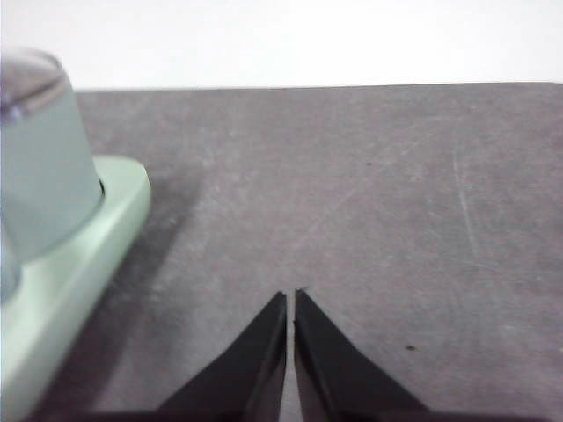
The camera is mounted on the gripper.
The picture puts the lid at a depth of 22.8 cm.
Measured in the wrist cam image, the lid's vertical distance from the end effector's aim line is 6.1 cm up.
To be in line with the lid, the fingertips should slide 14.8 cm to the left.
